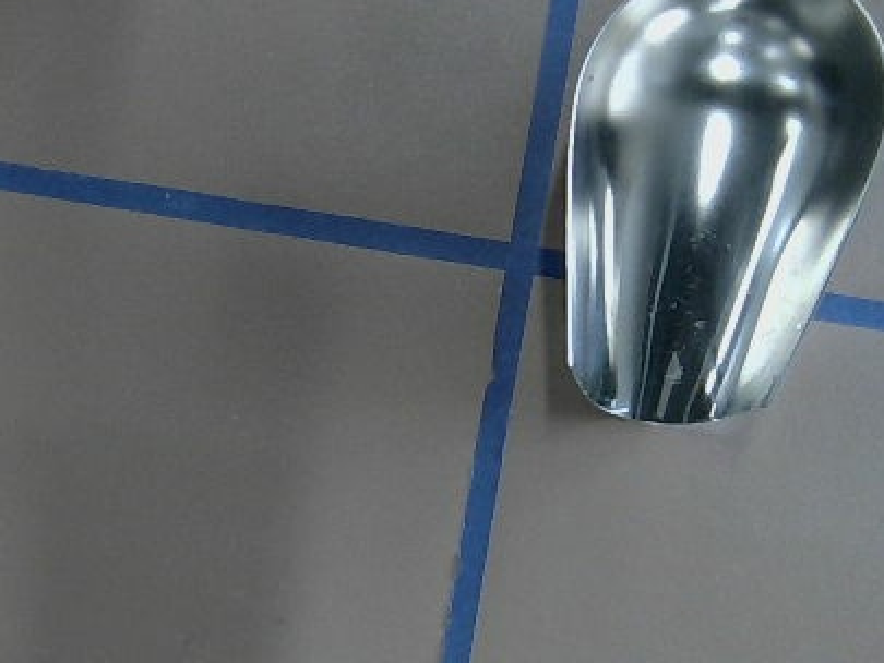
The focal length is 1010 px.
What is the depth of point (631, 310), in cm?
32.2
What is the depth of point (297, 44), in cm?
34.7
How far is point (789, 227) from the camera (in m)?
0.314
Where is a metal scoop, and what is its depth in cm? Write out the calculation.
Pixel: (725, 201)
Endpoints: (569, 131), (852, 226)
Size in pixels = √((852 − 569)² + (226 − 131)²) = 299 px
Physical size ≈ 9.3 cm
Distance = focal length × physical size / size in pixels = 1010 × 9.3 / 299 = 31.4 cm
